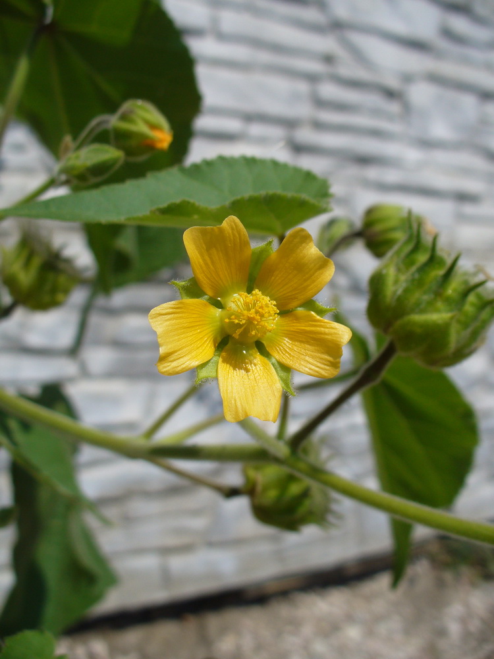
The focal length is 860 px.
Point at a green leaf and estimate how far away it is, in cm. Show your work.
Pixel: (197, 198)
Edge pixels: (2, 211), (327, 190)
Apparent span = sqrt((327 - 2)^2 + (211 - 190)^2) = 326 px
Real span: about 4.2 cm
Distance = focal length * real span / apparent span = 860 * 4.2 / 326 = 11.1 cm
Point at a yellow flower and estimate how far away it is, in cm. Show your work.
Pixel: (249, 318)
Edge pixels: (232, 215), (265, 419)
Apparent span = sqrt((265 - 232)^2 + (419 - 215)^2) = 207 px
Real span: about 2.4 cm
Distance = focal length * real span / apparent span = 860 * 2.4 / 207 = 10.0 cm
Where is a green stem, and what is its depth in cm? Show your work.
Pixel: (346, 393)
Edge pixels: (291, 446), (395, 348)
Apparent span = sqrt((395 - 291)^2 + (446 - 348)^2) = 143 px
Real span: about 1.9 cm
Distance = focal length * real span / apparent span = 860 * 1.9 / 143 = 11.4 cm
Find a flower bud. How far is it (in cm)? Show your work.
Pixel: (285, 497)
Edge pixels: (246, 480), (327, 516)
Apparent span = sqrt((327 - 246)^2 + (516 - 480)^2) = 89 px
Real span: about 1.4 cm
Distance = focal length * real span / apparent span = 860 * 1.4 / 89 = 13.5 cm
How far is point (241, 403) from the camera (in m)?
0.095
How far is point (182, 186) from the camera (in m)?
0.113
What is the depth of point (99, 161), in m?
0.118
